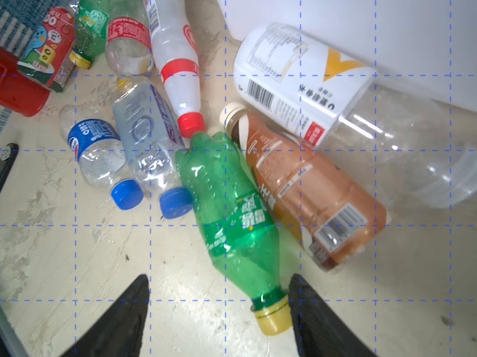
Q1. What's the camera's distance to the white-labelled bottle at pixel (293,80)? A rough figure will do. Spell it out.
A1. fifteen centimetres

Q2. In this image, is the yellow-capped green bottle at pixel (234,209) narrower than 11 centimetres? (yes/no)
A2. yes

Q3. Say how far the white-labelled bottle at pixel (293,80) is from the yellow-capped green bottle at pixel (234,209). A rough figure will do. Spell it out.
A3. ten centimetres

